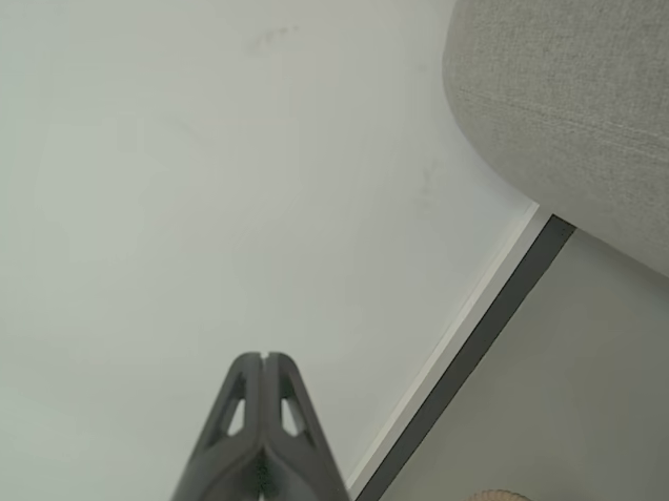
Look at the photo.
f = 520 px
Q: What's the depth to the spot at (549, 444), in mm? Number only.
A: 591
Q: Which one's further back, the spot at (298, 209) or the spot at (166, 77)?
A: spot at (298, 209)
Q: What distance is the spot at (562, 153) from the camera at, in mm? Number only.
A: 299
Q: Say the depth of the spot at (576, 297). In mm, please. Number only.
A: 646
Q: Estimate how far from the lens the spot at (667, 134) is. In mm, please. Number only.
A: 226
